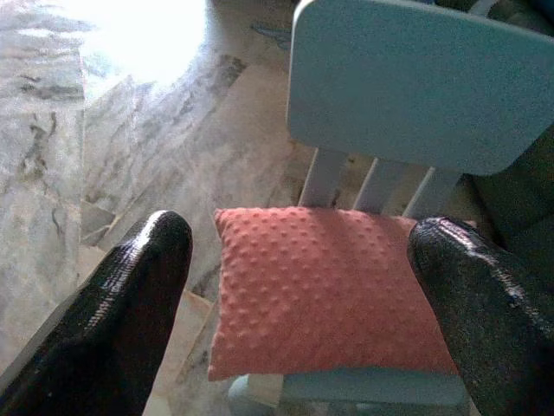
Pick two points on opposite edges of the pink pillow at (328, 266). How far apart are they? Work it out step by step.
True size ≈ 22.0 cm
Opposite edges: (327, 209), (332, 368)
Apparent size = √((332 − 327)² + (368 − 209)²) = 159 px
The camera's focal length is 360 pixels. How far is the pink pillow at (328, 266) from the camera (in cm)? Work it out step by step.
Distance from the camera = focal length × true size / apparent size = 360 × 22.0 / 159 = 49.8 cm
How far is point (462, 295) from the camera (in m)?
0.080
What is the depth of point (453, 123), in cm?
45.1
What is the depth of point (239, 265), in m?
0.483
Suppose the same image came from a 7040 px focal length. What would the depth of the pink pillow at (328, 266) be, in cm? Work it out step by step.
Distance from the camera = focal length × true size / apparent size = 7040 × 22.0 / 159 = 974.1 cm
